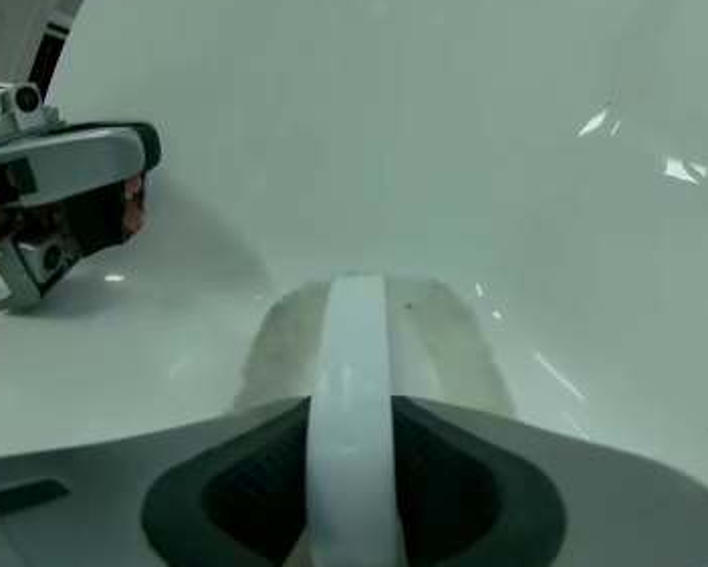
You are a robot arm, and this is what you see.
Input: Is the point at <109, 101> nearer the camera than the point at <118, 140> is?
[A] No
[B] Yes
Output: [A]
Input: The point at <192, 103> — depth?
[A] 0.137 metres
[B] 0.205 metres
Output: [B]
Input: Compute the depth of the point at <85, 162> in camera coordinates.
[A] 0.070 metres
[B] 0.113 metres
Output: [B]
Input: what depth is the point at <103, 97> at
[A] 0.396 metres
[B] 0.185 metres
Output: [B]
